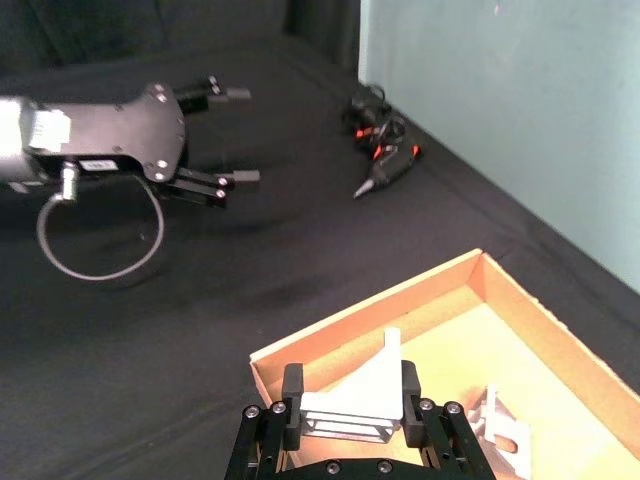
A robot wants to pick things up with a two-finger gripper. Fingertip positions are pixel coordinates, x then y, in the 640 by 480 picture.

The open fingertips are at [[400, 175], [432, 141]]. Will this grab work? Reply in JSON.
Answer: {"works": false, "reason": "slips"}

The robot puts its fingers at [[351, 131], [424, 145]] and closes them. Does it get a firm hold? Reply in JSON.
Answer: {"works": false, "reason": "slips"}

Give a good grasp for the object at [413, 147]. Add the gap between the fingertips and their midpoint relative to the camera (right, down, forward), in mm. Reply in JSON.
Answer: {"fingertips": [[352, 143], [420, 133]], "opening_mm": 86, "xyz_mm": [78, -118, 454]}

